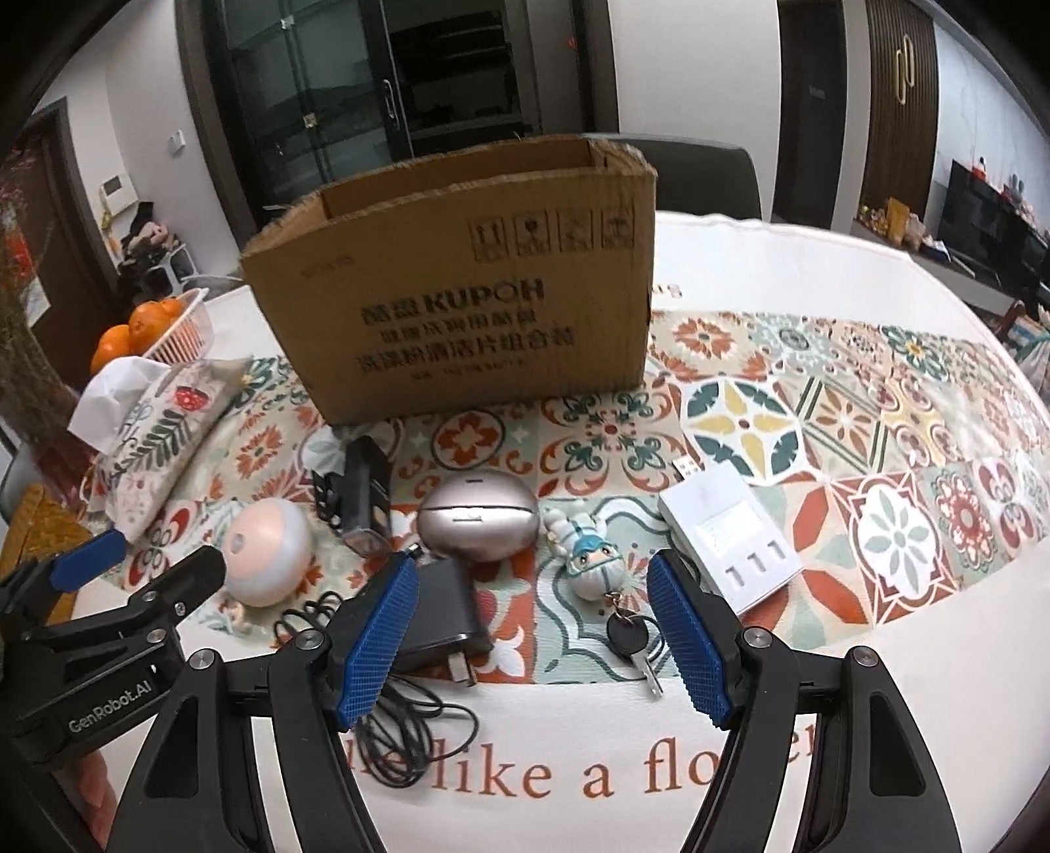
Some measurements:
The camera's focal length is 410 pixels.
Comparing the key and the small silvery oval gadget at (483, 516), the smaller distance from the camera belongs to the key.
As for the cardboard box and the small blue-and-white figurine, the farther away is the cardboard box.
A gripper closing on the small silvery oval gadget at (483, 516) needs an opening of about 61 mm.
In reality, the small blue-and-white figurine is 22 mm wide.
